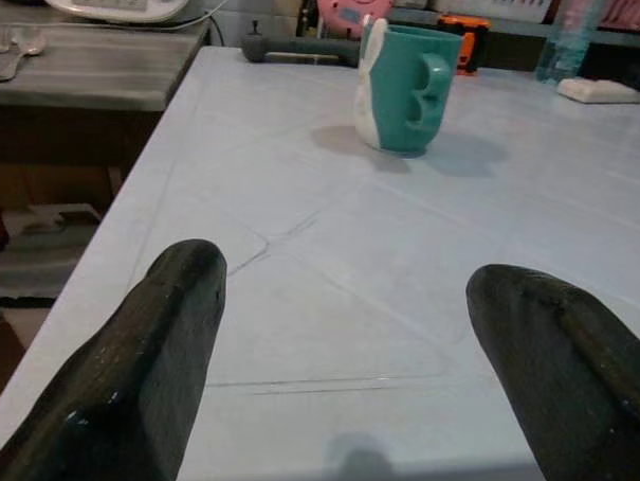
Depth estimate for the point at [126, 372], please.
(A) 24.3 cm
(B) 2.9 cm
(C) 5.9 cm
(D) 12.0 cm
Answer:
C
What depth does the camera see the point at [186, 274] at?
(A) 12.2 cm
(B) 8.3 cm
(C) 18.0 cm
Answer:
B
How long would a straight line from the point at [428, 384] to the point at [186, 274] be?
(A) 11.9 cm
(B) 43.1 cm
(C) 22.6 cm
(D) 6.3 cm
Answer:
A
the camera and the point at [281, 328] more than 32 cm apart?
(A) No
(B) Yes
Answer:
A
